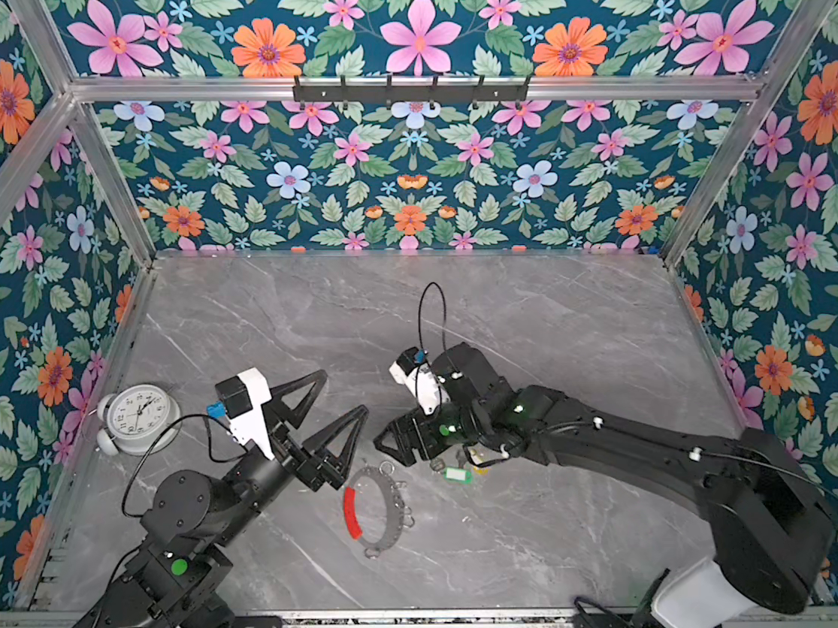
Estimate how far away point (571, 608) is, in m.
0.787
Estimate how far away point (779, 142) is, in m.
0.945
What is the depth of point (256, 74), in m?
0.942
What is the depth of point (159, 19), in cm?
87.2
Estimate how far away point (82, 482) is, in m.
0.923
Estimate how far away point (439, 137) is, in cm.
105.1
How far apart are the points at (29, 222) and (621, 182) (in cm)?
109.5
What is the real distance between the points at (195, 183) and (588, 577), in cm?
99.7
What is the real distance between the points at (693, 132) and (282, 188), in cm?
80.2
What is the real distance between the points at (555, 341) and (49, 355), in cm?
92.4
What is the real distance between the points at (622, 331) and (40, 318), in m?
1.069
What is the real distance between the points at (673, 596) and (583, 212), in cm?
79.1
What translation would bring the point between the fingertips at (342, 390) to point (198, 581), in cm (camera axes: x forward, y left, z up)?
-8.3, 13.8, -17.9
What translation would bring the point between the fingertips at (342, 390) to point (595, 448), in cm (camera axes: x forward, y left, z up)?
-8.0, -26.1, -4.6
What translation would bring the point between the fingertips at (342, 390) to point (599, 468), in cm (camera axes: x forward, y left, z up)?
-6.7, -27.0, -7.0
